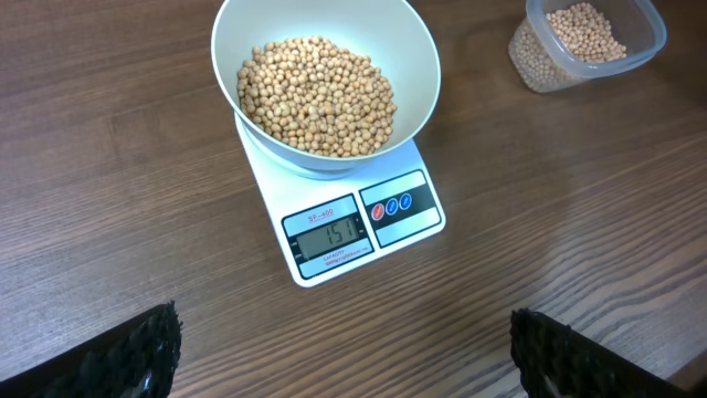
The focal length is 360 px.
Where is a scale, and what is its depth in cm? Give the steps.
Location: (347, 217)
Edge pixels: (266, 203), (415, 145)
Apparent size = √((415 − 266)² + (203 − 145)²) = 160 px
Actual size ≈ 14.9 cm
Depth = focal length × actual size ÷ apparent size = 360 × 14.9 ÷ 160 = 33.5 cm
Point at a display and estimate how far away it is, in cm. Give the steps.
Location: (329, 237)
Edge pixels: (301, 248), (355, 225)
Apparent size = √((355 − 301)² + (248 − 225)²) = 59 px
Actual size ≈ 5.1 cm
Depth = focal length × actual size ÷ apparent size = 360 × 5.1 ÷ 59 = 31.1 cm
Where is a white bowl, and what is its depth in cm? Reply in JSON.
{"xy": [377, 28], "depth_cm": 31.3}
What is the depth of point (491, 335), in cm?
33.4
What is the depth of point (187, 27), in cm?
35.2
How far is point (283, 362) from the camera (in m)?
0.290
